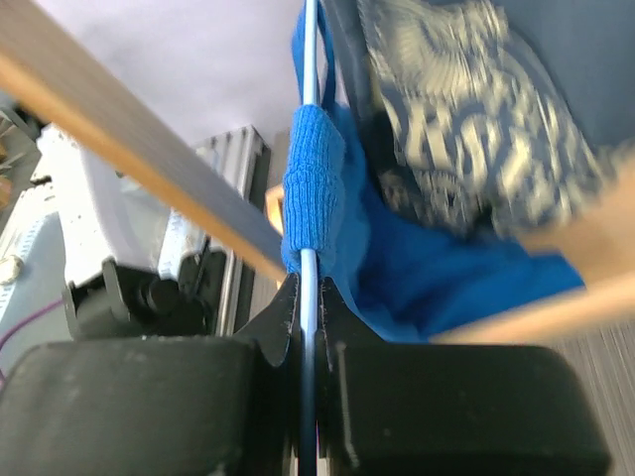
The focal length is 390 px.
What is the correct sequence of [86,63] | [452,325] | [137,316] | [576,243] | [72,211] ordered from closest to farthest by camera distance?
[86,63], [452,325], [576,243], [137,316], [72,211]

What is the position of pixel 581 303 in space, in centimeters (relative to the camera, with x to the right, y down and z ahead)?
(19.0, 4.8, 27.7)

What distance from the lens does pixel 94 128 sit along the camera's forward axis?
0.18 m

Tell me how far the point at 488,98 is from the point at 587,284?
0.20 metres

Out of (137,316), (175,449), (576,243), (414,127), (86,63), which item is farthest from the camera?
(137,316)

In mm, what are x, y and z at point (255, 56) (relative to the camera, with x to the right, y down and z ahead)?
(-82, -234, 499)

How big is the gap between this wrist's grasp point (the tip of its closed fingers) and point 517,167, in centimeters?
13.2

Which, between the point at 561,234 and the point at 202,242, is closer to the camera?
the point at 561,234

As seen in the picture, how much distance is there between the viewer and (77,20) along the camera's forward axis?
1.519 feet

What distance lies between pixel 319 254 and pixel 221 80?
1.654ft

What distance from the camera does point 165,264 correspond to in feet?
1.78

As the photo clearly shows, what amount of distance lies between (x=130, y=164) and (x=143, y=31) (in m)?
0.37

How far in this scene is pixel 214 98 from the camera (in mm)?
566

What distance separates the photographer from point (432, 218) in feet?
0.95

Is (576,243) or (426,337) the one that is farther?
(576,243)

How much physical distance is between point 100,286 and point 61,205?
0.10 metres

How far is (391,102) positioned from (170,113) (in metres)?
0.47

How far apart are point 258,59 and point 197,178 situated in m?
0.32

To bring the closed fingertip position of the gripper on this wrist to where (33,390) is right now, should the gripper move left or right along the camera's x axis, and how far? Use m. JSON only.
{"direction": "left", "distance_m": 0.021}

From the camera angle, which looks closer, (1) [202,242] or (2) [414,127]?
(2) [414,127]

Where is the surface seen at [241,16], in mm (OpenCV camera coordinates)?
(-91, -259, 451)

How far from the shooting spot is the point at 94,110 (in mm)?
183

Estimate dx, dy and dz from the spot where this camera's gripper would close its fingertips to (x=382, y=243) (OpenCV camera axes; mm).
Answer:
(54, -13, 164)

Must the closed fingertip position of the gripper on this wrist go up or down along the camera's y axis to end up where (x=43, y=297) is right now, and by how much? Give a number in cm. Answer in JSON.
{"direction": "down", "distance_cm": 8.1}

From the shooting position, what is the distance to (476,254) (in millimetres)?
299

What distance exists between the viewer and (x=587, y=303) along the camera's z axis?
27.6cm

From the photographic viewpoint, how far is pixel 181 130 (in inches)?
24.62
